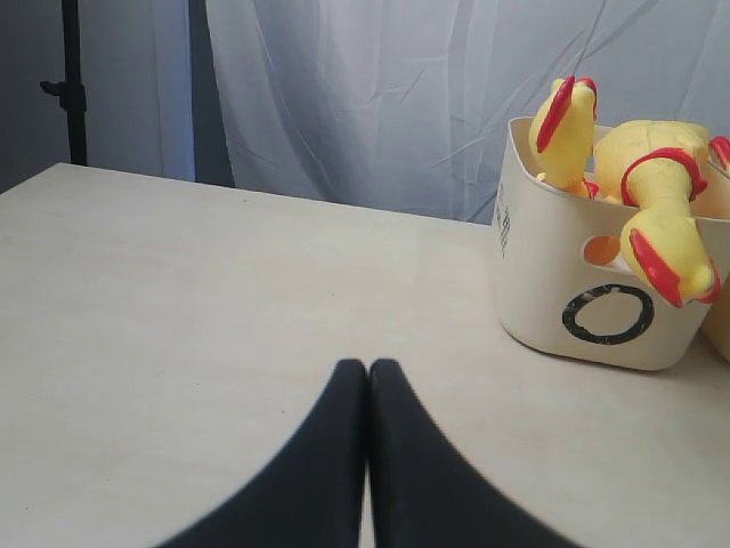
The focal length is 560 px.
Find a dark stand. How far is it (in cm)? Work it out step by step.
Position in the image: (70, 91)
Endpoints: (41, 85), (81, 82)
Span in pixels = √((81 − 41)² + (85 − 82)²) = 40 px
True span ≈ 5.4 cm
Depth = focal length × true span / span in pixels = 560 × 5.4 / 40 = 75.6 cm
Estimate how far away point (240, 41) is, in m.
0.861
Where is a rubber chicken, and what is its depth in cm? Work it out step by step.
Position in the image: (564, 125)
Endpoints: (529, 137), (594, 136)
Span in pixels = √((594 − 529)² + (137 − 136)²) = 65 px
True span ≈ 4.0 cm
Depth = focal length × true span / span in pixels = 560 × 4.0 / 65 = 34.5 cm
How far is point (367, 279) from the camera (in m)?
0.547
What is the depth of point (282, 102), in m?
0.872
